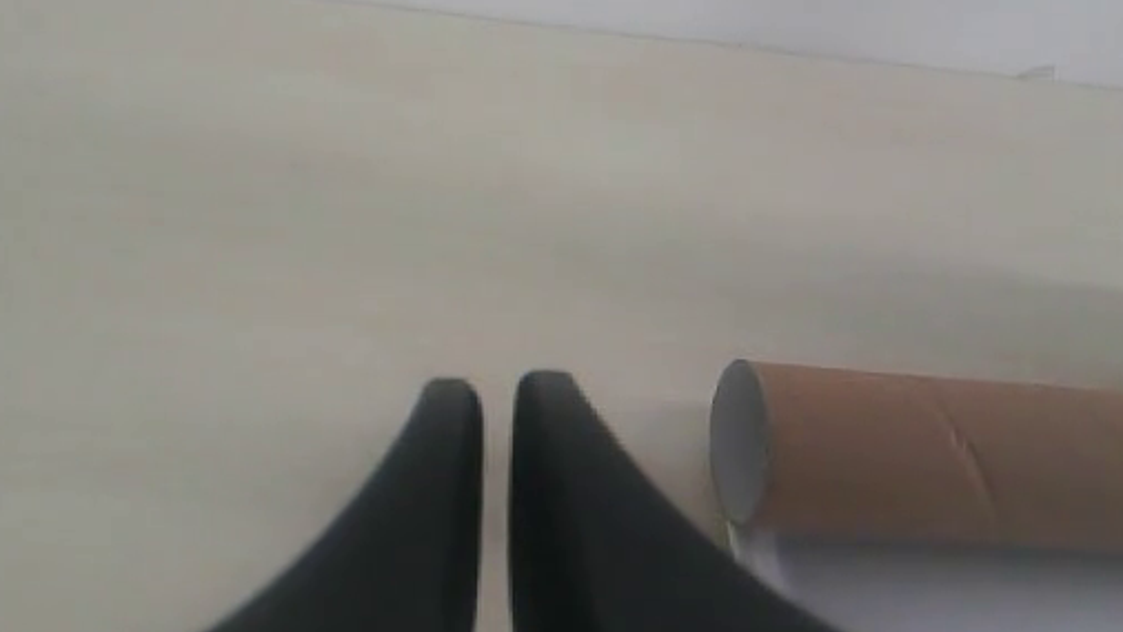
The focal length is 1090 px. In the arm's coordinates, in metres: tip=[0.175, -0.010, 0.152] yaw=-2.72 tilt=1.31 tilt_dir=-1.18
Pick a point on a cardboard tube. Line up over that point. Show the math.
Cardboard tube: at (824, 451)
Going straight down, the gripper lands: below the picture
Error right in the picture ≈ 0.113 m
Error up in the picture ≈ 0.142 m
Picture right, in the arm's axes = (cos(yaw), sin(yaw)) = (cos(-2.72), sin(-2.72)) = (-0.912, -0.409)
Picture up, in the arm's axes = (-sin(yaw), cos(yaw)) = (0.409, -0.912)
Move = error right * picture right + error up * picture up = 0.113 * (-0.912, -0.409) + 0.142 * (0.409, -0.912) = (-0.045, -0.176) m
Target = tip + move = (0.175, -0.010) + (-0.045, -0.176) = (0.130, -0.186) m
Distance to move = sqrt((-0.045)^2 + (-0.176)^2) = 0.182 m
Lined up before moving (within 0.02 m)? 0.182 >= 0.02, so no
